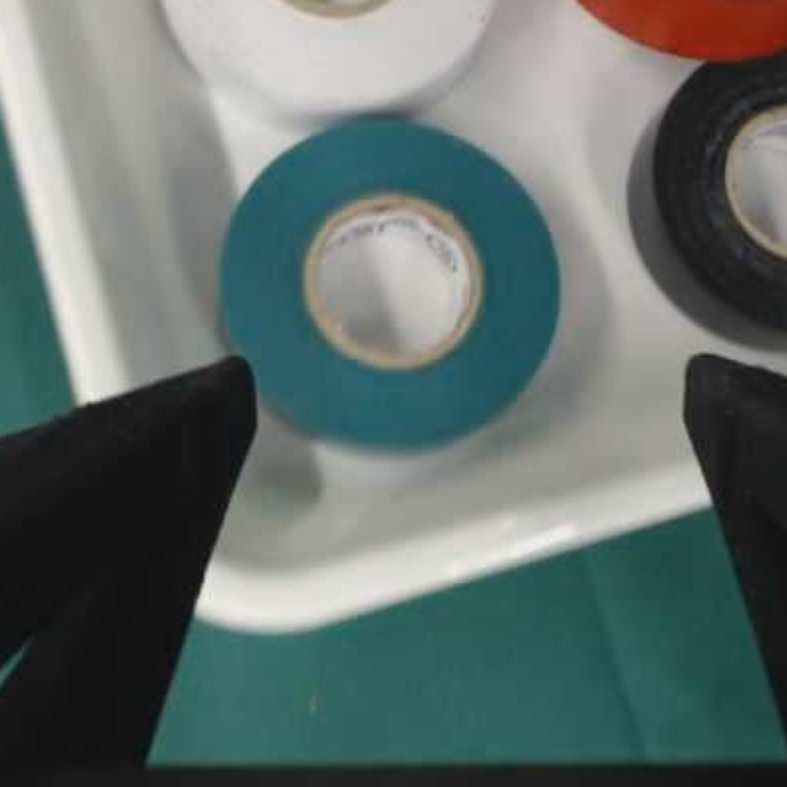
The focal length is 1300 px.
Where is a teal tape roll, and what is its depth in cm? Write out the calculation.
Pixel: (368, 182)
Endpoints: (224, 248), (555, 322)
Size in the image = sqrt((555 - 224)**2 + (322 - 248)**2) = 339 px
Actual size ~ 7.1 cm
Depth = focal length * actual size / size in the image = 1300 * 7.1 / 339 = 27.2 cm
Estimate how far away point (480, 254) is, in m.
0.278
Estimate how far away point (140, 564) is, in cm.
12.9
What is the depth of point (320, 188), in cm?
27.5
